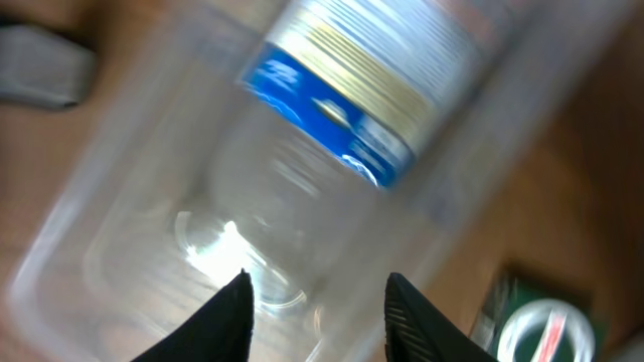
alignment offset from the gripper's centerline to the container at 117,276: 14.5 cm left; 8.8 cm down
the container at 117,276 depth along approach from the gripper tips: 10.9 cm
